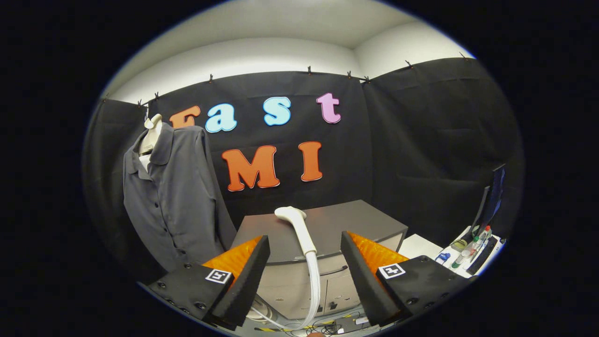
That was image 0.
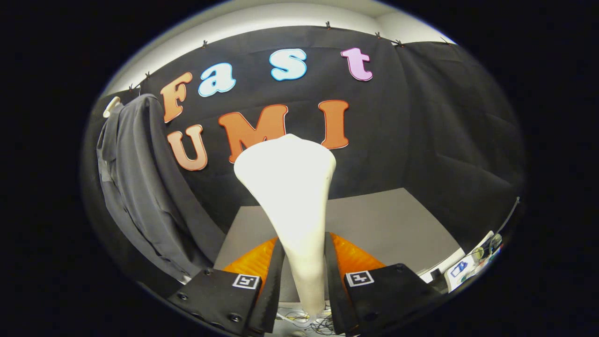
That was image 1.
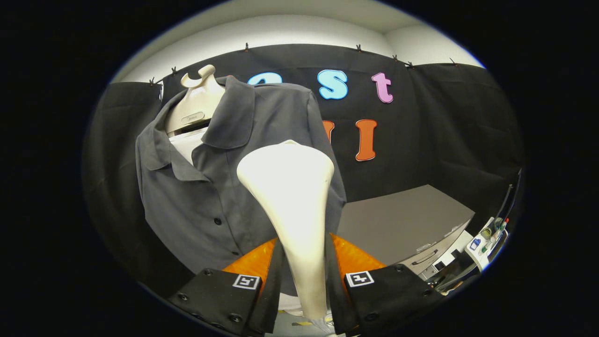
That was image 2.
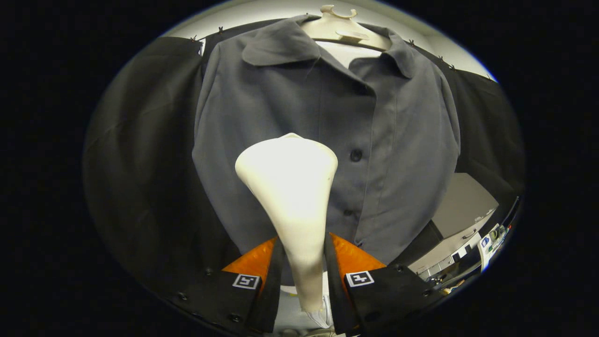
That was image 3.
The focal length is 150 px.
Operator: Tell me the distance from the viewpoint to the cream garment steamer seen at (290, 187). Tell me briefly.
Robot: 12.8 centimetres from the camera.
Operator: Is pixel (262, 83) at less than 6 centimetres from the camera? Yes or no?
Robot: no
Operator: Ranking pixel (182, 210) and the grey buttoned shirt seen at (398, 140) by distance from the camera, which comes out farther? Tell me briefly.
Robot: Pixel (182, 210), by depth.
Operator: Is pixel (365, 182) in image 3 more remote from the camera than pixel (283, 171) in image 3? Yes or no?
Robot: yes
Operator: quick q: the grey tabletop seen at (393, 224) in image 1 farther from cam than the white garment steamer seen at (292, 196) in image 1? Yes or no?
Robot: yes
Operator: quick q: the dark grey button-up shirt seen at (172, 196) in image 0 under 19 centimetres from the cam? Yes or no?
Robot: no
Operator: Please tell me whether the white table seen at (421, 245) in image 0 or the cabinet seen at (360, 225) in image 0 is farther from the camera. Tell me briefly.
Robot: The white table is the more distant one.
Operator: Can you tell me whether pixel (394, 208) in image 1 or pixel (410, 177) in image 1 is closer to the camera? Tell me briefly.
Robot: Pixel (394, 208) in image 1 sits closer.
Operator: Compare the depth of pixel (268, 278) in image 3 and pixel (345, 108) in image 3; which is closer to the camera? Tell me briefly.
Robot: Pixel (268, 278) in image 3 is nearer the lens.
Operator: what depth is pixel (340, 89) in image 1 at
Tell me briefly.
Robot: 78.1 centimetres from the camera.
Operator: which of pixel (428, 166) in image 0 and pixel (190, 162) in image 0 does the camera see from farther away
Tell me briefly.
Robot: Looks like pixel (428, 166) in image 0.
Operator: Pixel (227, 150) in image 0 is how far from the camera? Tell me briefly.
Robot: Estimated at 101.3 centimetres.
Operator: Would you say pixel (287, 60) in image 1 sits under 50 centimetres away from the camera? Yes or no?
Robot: no
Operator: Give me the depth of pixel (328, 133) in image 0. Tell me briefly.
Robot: Somewhere near 123.5 centimetres.
